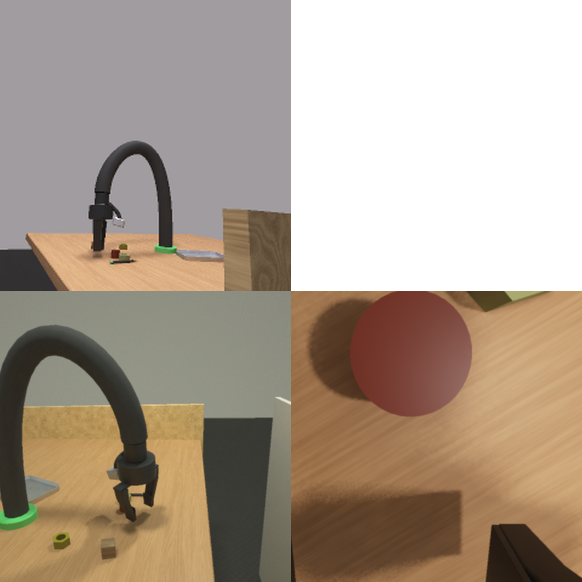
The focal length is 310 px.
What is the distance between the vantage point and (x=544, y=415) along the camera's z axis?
107mm

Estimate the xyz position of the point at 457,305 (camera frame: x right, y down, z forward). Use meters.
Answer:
(0.006, -0.038, 0.092)

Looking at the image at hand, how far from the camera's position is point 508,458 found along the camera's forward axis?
0.11 m

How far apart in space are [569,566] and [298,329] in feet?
0.41

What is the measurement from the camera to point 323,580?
10.1 cm

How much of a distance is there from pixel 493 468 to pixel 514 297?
2.07 inches

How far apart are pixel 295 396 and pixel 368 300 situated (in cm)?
3.4

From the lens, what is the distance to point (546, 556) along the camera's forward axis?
0.245 feet

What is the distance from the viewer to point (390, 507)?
0.331 feet

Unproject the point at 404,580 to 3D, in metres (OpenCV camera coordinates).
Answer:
(-0.011, 0.050, 0.108)

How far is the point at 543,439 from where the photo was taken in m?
0.11

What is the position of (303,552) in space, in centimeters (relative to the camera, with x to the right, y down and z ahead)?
(-4.3, 3.8, 9.7)

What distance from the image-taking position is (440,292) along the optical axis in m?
0.09

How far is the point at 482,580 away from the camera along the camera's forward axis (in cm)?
11.6

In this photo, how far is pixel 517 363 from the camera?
0.331ft
